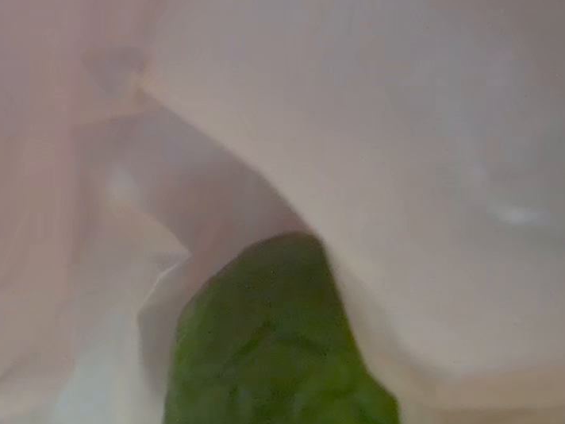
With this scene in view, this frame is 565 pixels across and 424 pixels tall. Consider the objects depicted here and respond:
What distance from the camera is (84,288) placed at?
0.171 m

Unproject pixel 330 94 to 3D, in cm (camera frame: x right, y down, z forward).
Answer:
(1.3, -3.0, 16.1)

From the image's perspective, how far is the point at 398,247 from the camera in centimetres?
14.8

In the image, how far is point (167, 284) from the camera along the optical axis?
16.3 centimetres

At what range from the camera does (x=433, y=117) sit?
153mm

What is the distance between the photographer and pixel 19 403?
16.9cm

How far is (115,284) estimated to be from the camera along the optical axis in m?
0.168

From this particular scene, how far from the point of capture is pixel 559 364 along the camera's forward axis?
13.4 centimetres

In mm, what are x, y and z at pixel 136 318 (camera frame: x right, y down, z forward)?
(-47, 32, 164)

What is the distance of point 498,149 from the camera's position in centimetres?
14.7

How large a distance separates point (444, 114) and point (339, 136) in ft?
0.091

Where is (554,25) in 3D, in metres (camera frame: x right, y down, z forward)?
(0.066, -0.042, 0.150)

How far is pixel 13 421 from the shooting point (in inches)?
6.65
